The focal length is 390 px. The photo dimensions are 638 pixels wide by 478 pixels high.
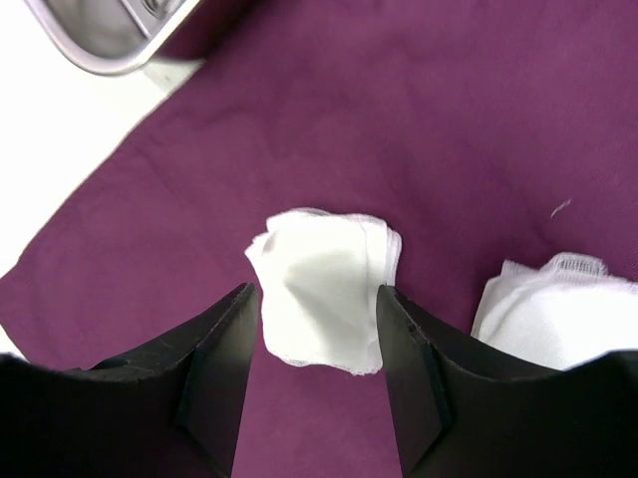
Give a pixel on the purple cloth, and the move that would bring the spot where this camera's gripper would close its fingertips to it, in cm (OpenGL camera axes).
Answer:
(449, 119), offset (5.0, 6.0, 1.1)

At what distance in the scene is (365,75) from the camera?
14.3 cm

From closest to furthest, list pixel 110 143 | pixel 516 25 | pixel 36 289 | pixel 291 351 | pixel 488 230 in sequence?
1. pixel 516 25
2. pixel 488 230
3. pixel 291 351
4. pixel 110 143
5. pixel 36 289

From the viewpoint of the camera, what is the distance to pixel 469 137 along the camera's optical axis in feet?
0.45

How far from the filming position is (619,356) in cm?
3.3

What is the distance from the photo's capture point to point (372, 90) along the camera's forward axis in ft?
0.47

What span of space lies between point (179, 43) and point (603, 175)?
15.0 centimetres

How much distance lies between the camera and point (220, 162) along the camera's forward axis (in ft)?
0.56

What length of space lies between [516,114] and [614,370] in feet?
0.39

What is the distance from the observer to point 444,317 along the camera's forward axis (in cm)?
15.8

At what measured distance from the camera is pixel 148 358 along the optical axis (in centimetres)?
7.8

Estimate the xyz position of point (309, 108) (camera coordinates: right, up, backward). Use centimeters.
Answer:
(-0.3, 5.0, -15.3)

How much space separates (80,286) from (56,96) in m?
0.10

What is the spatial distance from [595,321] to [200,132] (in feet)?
0.55

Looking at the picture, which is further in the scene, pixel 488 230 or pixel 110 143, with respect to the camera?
pixel 110 143

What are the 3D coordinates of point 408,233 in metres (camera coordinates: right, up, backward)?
(0.036, 0.002, -0.154)

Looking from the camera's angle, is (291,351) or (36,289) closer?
(291,351)

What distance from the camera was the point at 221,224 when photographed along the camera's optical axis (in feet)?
0.59
